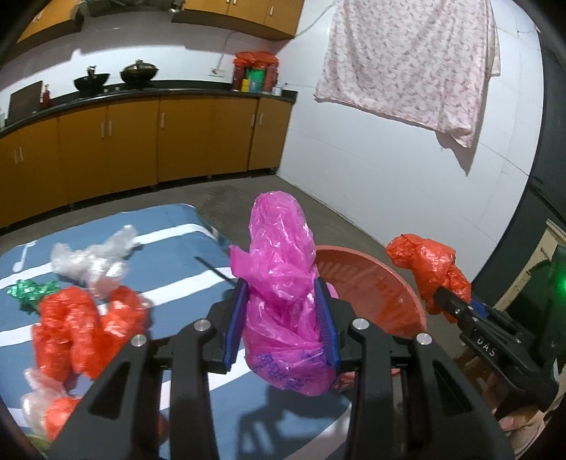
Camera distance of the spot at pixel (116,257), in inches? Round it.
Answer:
About 11 in from the camera.
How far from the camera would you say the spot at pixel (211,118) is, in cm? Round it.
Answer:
I'd estimate 141 cm.
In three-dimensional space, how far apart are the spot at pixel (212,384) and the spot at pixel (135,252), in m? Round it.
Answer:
Straight line: 0.25 m.
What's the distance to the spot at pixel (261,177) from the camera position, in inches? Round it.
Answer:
I'd estimate 80 in.
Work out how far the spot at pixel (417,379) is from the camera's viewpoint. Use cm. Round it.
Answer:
I'd say 5 cm.
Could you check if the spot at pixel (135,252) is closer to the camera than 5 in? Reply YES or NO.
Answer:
NO
